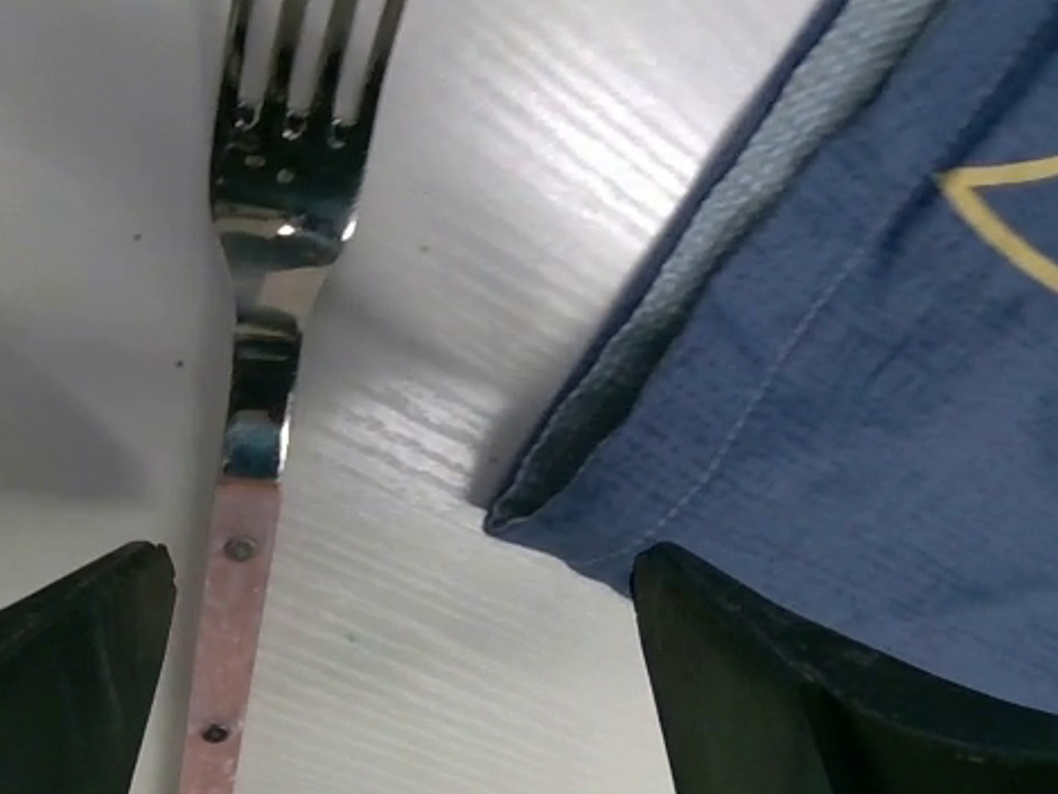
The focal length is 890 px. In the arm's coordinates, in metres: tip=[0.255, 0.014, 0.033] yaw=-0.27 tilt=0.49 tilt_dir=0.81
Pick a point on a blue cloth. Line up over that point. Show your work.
Blue cloth: pixel (889, 422)
Going straight down, the gripper lands at: (383, 504)
Offset right in the picture: about 0.102 m
Offset up in the picture: about 0.007 m
Picture right, in the arm's axes = (cos(yaw), sin(yaw)) = (cos(-0.27), sin(-0.27)) = (0.964, -0.267)
Picture up, in the arm's axes = (-sin(yaw), cos(yaw)) = (0.267, 0.964)
Move = offset right * picture right + offset up * picture up = 0.102 * (0.964, -0.267) + 0.007 * (0.267, 0.964) = (0.100, -0.020) m
New position = tip + move = (0.255, 0.014) + (0.100, -0.020) = (0.355, -0.006) m
Length of the move = sqrt(0.100^2 + (-0.020)^2) = 0.102 m
Lined up to begin with (within 0.02 m)? 0.102 >= 0.02, so no
